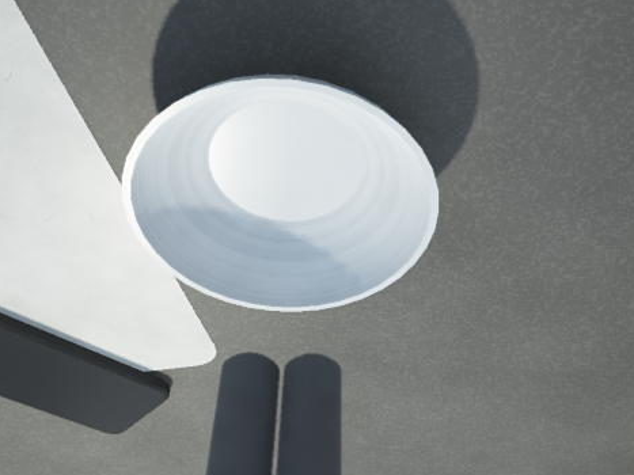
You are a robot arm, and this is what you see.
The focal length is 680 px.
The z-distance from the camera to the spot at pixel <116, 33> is 0.25 metres.
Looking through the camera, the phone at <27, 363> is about 0.39 metres away.
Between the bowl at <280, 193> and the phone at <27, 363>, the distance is 0.20 metres.
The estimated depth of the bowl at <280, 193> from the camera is 0.30 metres.
